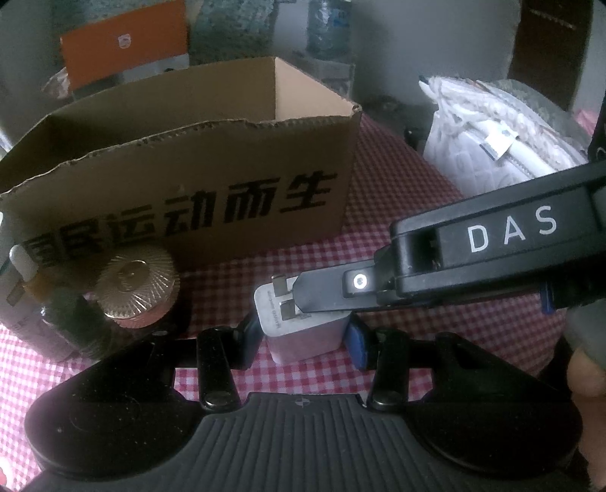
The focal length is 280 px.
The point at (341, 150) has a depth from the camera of 0.17 m.
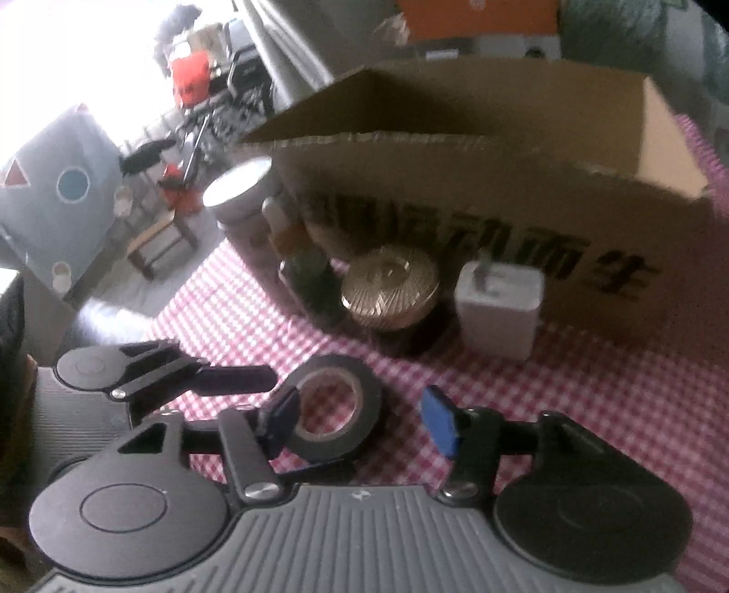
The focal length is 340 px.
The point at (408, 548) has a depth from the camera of 0.04 m.
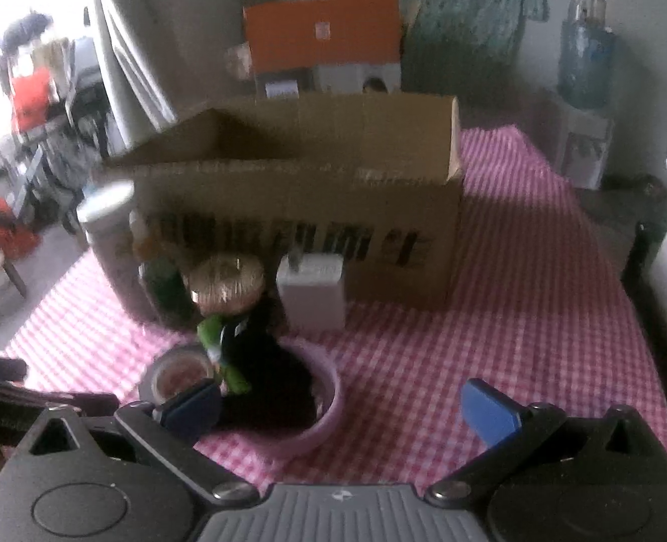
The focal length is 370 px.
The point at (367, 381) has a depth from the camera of 0.23 m.
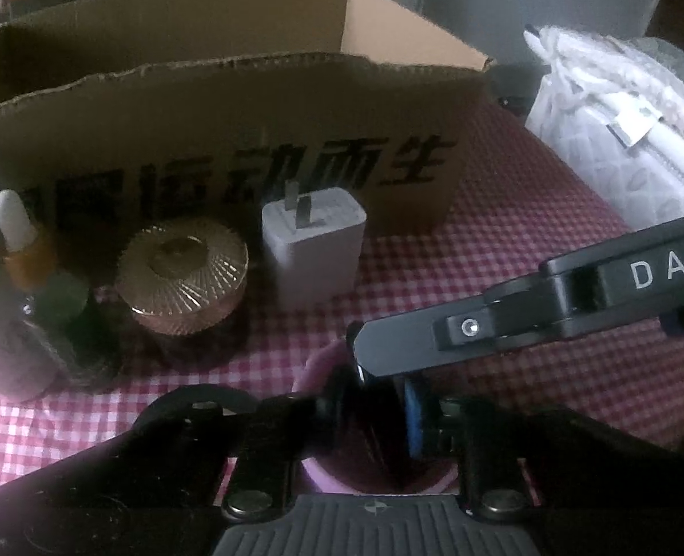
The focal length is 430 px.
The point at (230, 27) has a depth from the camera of 0.30 m.
